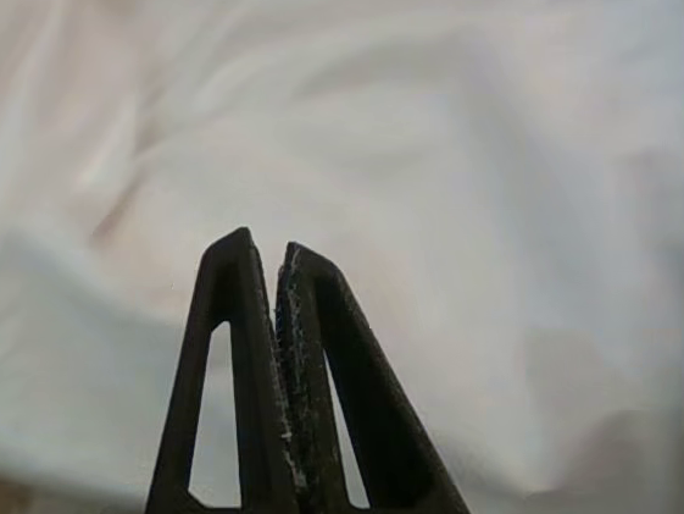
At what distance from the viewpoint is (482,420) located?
1.023 feet

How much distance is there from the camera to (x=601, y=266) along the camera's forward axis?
12.78 inches

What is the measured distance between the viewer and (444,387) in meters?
0.32

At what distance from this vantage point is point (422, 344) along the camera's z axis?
1.054ft

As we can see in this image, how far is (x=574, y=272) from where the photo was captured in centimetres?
32.5

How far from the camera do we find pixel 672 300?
31.9 centimetres

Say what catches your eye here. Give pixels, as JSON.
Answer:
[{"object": "hanging duvet", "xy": [360, 105]}]
